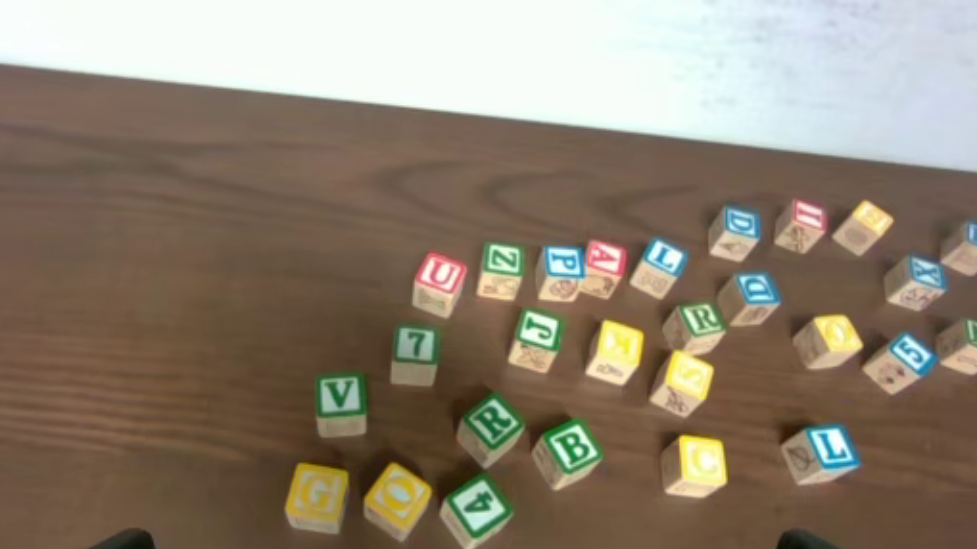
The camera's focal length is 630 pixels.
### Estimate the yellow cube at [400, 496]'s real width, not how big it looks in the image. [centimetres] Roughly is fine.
The width of the yellow cube at [400, 496] is 3 cm.

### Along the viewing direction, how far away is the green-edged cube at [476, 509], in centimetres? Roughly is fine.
The estimated depth of the green-edged cube at [476, 509] from the camera is 36 cm.

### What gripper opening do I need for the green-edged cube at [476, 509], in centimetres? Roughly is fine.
The green-edged cube at [476, 509] has a width of 4 cm.

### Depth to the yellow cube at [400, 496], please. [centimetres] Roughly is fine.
Looking through the camera, the yellow cube at [400, 496] is about 36 cm away.

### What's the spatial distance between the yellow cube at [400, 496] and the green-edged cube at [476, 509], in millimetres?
The actual distance between the yellow cube at [400, 496] and the green-edged cube at [476, 509] is close to 45 mm.

